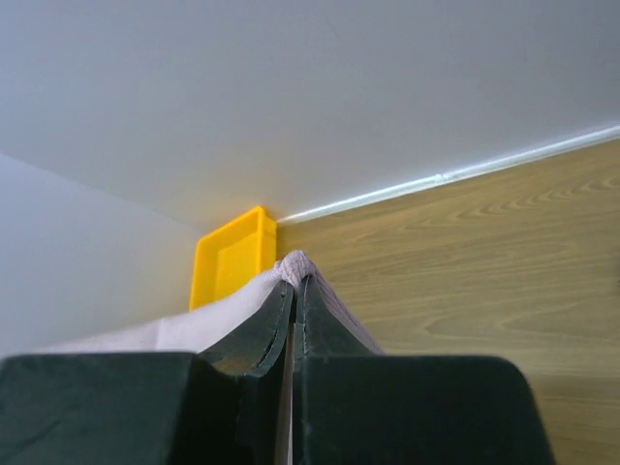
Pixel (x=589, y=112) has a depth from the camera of 0.48 m.
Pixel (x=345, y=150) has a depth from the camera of 0.61 m.
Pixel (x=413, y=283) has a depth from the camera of 0.60 m.
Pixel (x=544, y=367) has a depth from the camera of 0.45 m.
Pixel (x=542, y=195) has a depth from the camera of 0.52 m.
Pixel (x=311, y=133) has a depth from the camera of 0.58 m.
